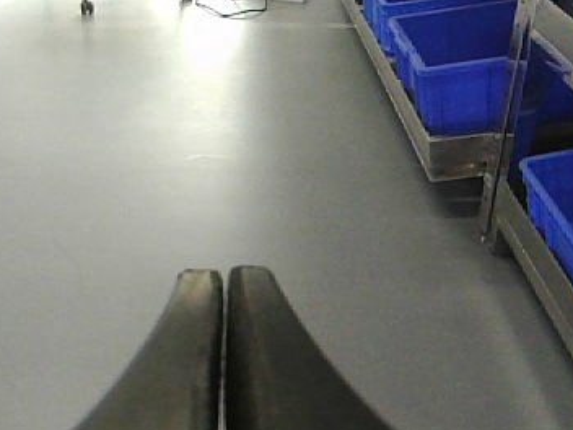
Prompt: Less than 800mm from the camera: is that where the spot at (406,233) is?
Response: nope

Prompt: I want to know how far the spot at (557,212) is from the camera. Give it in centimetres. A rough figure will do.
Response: ~145cm

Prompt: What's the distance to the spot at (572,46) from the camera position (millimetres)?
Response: ~1377mm

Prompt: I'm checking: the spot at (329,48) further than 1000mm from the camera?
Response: yep

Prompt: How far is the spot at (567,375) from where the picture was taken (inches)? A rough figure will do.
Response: ~59in

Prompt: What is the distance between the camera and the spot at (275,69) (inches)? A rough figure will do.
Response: ~107in

